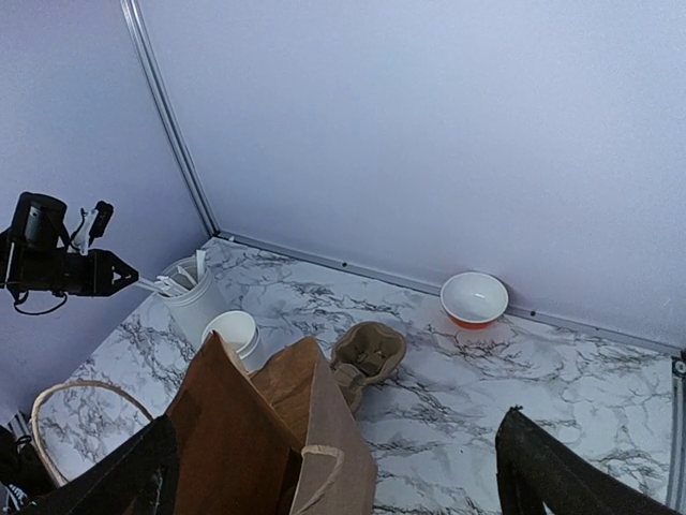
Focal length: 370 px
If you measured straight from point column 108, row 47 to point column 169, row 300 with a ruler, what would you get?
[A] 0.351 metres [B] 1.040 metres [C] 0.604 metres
C
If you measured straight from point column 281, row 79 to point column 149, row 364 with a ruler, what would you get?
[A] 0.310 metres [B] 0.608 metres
B
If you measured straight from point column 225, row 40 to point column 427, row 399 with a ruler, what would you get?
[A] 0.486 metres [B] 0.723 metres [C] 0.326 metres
B
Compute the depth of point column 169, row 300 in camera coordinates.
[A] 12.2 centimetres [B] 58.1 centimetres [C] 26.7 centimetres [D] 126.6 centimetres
B
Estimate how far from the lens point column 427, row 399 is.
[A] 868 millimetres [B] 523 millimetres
B
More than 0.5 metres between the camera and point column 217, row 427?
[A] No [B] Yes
A
